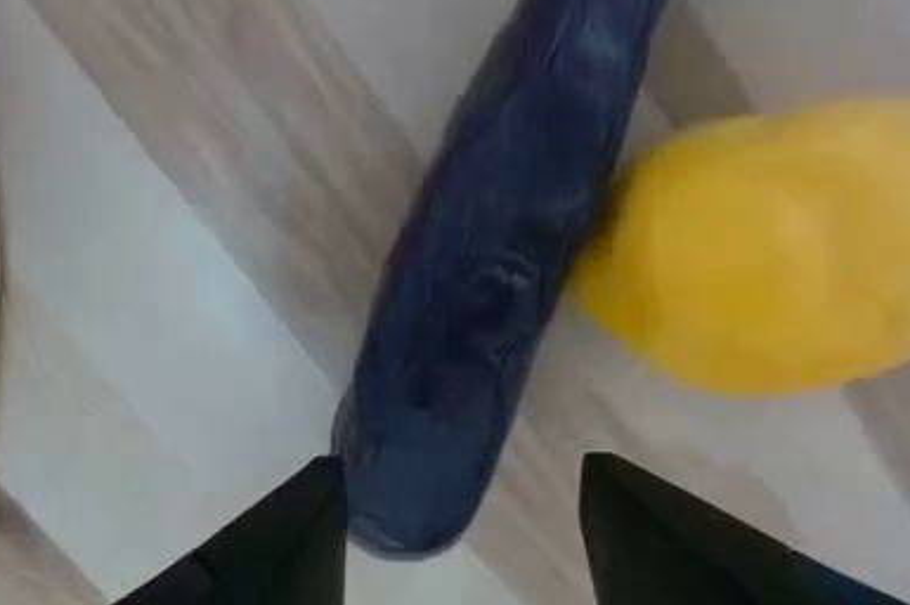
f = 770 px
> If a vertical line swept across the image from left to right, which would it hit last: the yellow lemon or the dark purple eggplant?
The yellow lemon
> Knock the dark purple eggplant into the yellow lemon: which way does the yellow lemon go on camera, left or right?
Right
